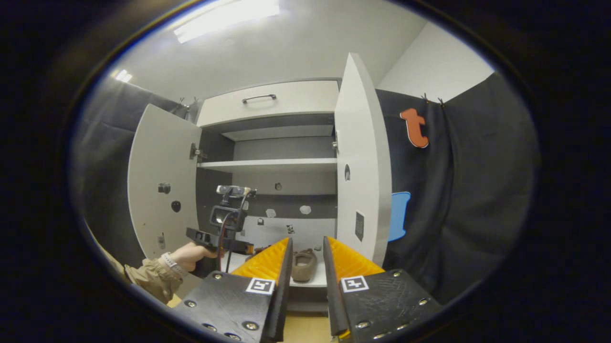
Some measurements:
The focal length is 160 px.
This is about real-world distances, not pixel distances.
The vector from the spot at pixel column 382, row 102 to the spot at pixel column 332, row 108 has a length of 50.0 cm.
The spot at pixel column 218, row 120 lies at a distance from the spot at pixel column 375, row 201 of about 52.4 cm.
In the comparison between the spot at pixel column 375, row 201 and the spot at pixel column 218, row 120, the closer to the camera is the spot at pixel column 375, row 201.
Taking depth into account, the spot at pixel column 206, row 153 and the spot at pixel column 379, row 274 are 62.5 cm apart.
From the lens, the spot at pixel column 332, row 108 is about 40.1 cm away.
